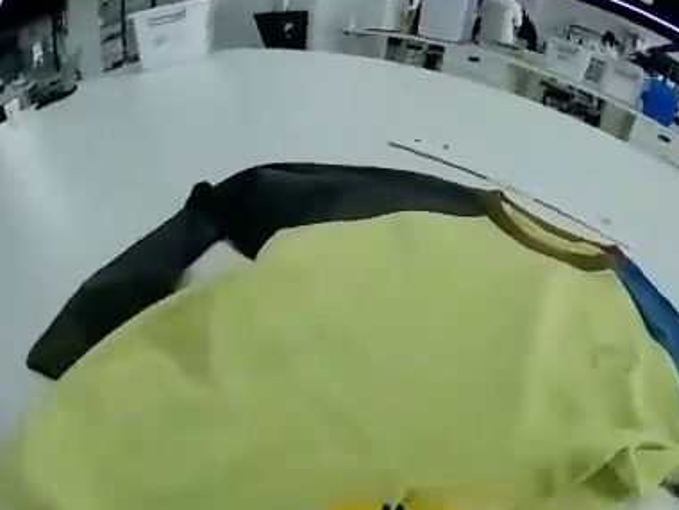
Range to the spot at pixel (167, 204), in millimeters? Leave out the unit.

306

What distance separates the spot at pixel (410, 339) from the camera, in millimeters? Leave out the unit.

192

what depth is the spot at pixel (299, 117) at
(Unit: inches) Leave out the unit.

19.5

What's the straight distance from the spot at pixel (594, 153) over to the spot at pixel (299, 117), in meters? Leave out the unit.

0.491

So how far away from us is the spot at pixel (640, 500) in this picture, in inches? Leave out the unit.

4.3

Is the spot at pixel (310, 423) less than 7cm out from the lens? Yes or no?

no

